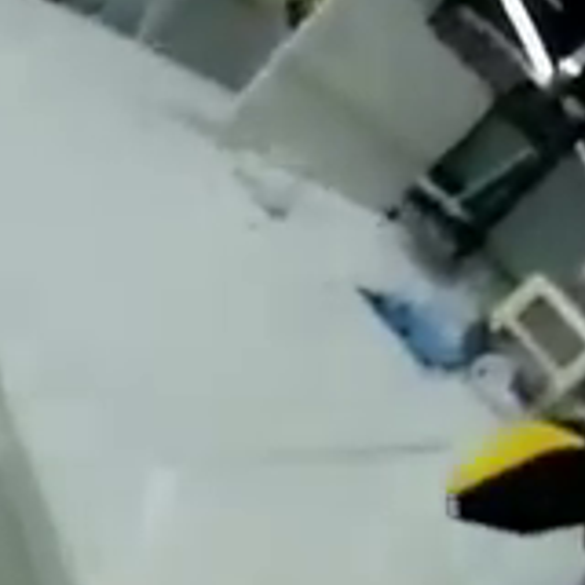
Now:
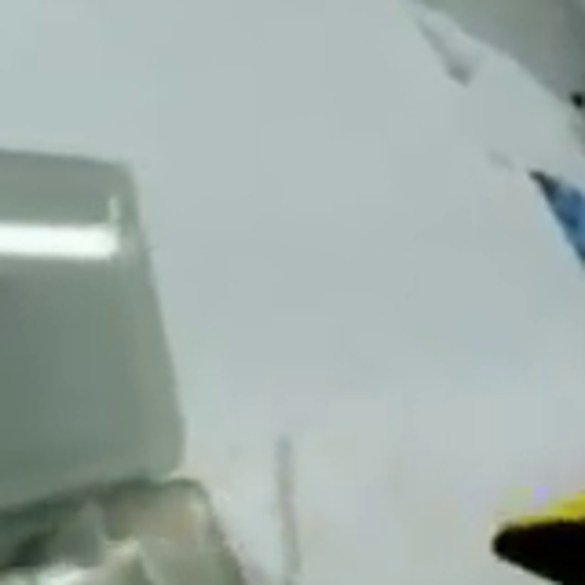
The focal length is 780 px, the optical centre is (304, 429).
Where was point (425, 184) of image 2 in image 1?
[259, 319]
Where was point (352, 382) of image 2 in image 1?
[224, 514]
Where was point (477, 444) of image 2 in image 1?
[354, 552]
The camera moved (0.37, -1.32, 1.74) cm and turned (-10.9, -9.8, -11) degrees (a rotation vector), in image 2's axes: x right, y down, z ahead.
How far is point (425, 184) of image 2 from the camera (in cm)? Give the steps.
Match in image 1: (259, 319)
Lens distortion: too large to triangulate
Depth ≈ 69.6 cm
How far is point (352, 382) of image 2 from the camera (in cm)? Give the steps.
Match in image 1: (224, 514)
Lens distortion: small
With the camera's turn undone = (224, 514) rotated by (10.9, 9.8, 11) degrees = (357, 362)
Disparity in y = 362 - 382 = -20 px
Pixels from centre = 362 - 429 = -67 px
Depth = (focal length * move down - pixels from centre * move ahead) / disparity = (780 * (-1.32) - (-67) * 1.74) / (-20) = (-1029.6 - (-116.58)) / (-20) = -913.02 / (-20) = 45.7 cm
